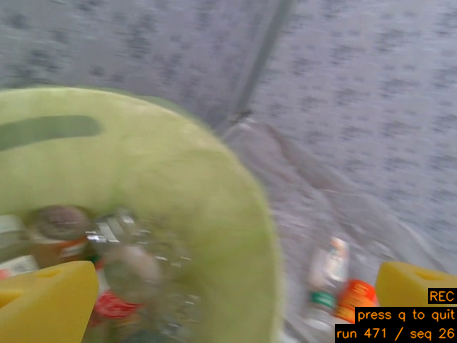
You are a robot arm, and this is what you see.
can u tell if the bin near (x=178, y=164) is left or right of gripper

Left!

